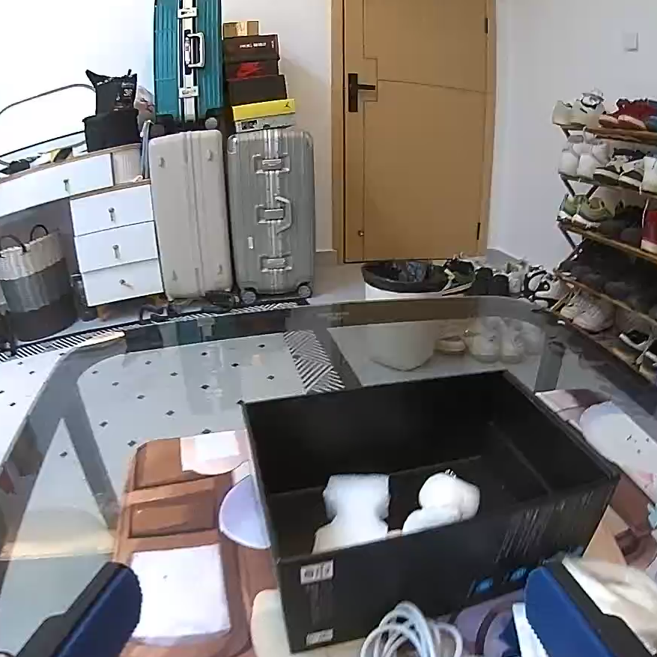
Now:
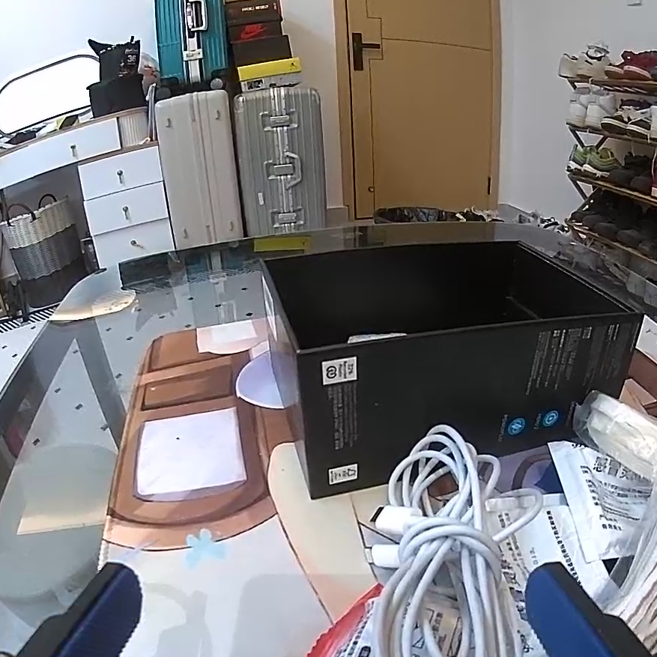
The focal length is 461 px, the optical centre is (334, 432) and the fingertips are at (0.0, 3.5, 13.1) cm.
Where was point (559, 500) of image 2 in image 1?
out of view
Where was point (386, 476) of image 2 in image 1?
[359, 637]
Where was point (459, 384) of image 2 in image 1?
[430, 561]
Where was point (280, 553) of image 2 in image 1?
out of view
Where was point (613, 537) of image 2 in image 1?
out of view
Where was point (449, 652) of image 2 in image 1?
out of view
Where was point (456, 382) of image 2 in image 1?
[428, 560]
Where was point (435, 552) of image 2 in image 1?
out of view
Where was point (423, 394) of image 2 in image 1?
[396, 571]
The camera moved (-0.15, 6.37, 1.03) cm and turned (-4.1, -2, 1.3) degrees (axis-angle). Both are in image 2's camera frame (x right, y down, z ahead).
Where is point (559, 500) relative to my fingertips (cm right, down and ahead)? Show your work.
Same point in image 1: out of view, so can't triangulate
Depth by eye ≈ 17.1 cm
Right of the camera ≈ 9.2 cm
Down from the camera ≈ 2.8 cm
Offset = (right, down, depth) - fingertips = (9.2, 2.8, 17.1) - (0.0, 3.5, 13.1) = (9.2, -0.7, 4.0) cm
Between the fingers? no
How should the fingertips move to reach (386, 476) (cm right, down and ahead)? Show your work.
Same point in image 1: (359, 637)
Lens distortion: too large to triangulate
Depth by eye ≈ 20.7 cm
Right of the camera = (x - centre x) · depth / focal length = (386 - 334) · 20.7 / 461 = 2.3 cm
Down from the camera = (y - centre y) · depth / focal length = (476 - 432) · 20.7 / 461 = 2.0 cm
Offset = (right, down, depth) - fingertips = (2.3, 2.0, 20.7) - (0.0, 3.5, 13.1) = (2.3, -1.5, 7.6) cm
Between the fingers? no
